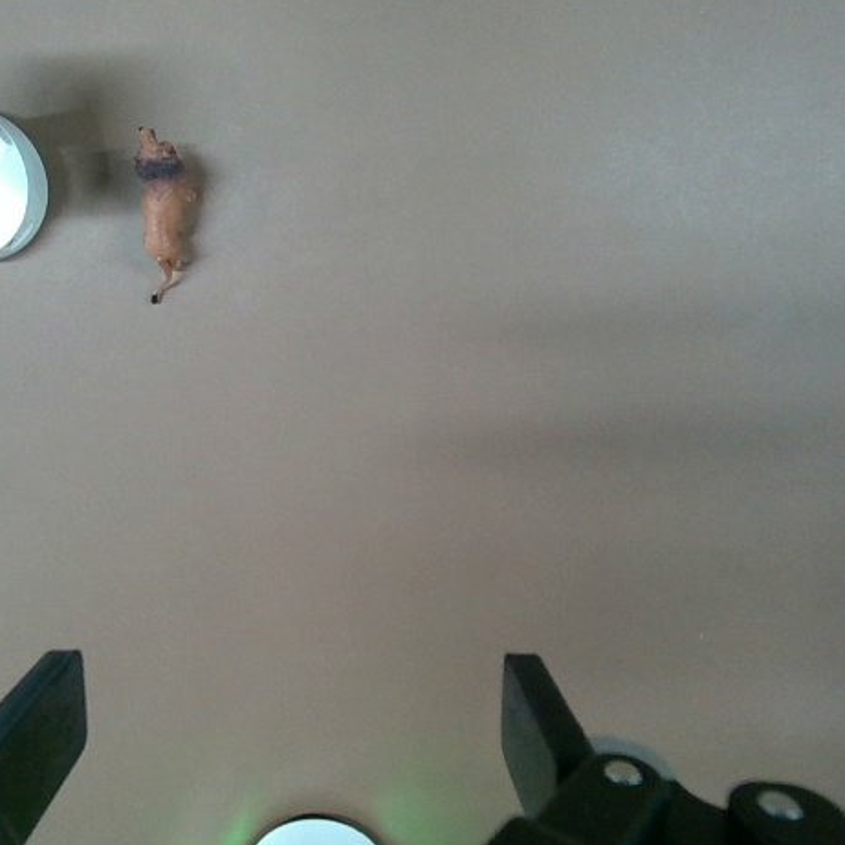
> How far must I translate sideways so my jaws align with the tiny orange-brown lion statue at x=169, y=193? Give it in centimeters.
11.5 left
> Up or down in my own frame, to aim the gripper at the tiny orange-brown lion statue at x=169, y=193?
up
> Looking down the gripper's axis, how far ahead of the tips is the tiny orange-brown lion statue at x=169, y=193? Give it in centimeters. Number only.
37.3
